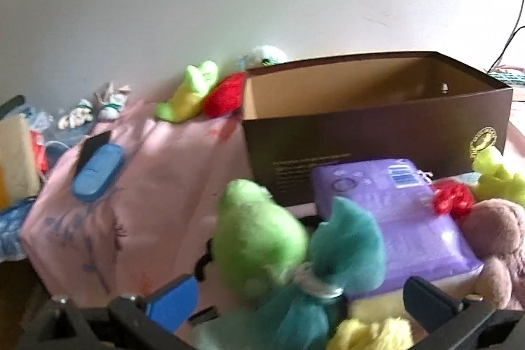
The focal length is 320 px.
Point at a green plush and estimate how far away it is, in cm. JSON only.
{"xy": [257, 241], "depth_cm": 22.3}
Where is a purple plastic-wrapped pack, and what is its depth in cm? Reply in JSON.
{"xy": [397, 224], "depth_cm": 22.6}
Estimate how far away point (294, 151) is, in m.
0.310
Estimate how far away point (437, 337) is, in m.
0.072
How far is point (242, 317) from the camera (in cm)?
24.1
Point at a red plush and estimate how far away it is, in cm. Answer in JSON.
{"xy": [225, 99], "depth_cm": 61.4}
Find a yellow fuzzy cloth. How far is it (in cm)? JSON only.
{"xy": [369, 340], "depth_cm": 17.1}
